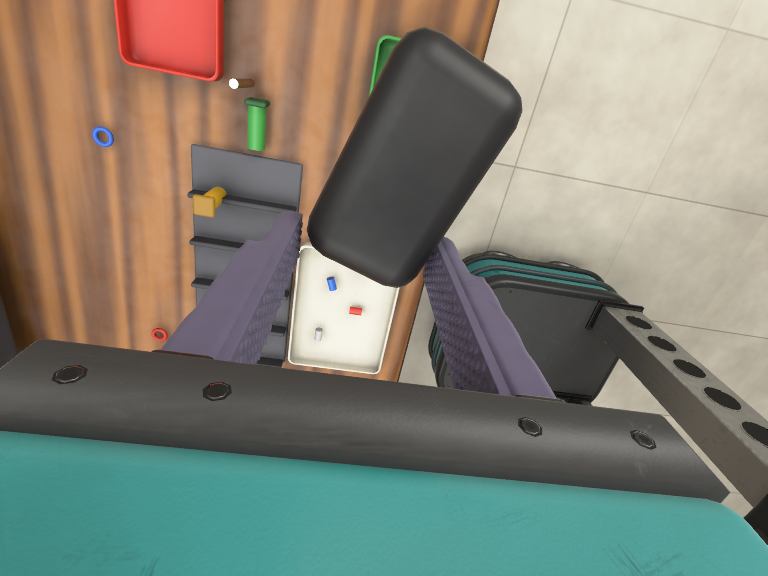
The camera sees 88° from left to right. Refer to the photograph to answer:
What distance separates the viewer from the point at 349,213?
17.0 centimetres

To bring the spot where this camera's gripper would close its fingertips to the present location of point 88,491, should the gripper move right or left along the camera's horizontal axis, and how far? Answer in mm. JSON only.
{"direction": "left", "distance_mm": 28}

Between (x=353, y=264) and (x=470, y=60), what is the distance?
9.5 centimetres

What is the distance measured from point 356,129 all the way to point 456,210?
5.5 cm

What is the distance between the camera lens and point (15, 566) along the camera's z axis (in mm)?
42

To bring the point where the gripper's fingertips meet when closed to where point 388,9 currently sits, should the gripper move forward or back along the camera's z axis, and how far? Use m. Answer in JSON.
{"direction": "forward", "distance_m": 0.171}

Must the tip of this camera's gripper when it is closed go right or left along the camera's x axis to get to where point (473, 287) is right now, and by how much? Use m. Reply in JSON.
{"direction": "right", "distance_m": 0.045}

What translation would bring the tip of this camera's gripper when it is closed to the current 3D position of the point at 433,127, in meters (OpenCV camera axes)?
(0.029, -0.041, -0.052)

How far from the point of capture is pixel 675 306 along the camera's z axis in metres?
1.483

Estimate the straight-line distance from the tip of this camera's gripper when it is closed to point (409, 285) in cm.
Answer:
31.5

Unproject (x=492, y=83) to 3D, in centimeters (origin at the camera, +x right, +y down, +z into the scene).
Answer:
(4.1, -7.8, 15.1)

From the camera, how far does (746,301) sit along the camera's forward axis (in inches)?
58.40

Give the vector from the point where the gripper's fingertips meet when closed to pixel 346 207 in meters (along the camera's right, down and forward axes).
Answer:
(-0.006, -0.012, -0.038)

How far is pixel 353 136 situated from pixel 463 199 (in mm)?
54

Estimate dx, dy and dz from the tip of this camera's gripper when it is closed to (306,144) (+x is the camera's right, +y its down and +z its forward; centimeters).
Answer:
(-7.5, -13.5, 22.6)

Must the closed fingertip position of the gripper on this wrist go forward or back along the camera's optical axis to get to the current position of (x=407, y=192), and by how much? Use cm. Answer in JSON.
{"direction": "back", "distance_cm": 4.0}

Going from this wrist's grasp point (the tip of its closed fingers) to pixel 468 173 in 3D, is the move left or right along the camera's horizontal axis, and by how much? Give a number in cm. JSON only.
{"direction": "right", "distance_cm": 4.5}

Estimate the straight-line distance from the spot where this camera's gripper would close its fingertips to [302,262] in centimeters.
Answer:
30.1

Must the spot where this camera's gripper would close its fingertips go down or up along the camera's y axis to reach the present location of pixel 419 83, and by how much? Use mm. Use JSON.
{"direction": "up", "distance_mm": 55}

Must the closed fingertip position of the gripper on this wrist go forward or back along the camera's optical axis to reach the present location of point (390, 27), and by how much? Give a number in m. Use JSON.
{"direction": "forward", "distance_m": 0.178}
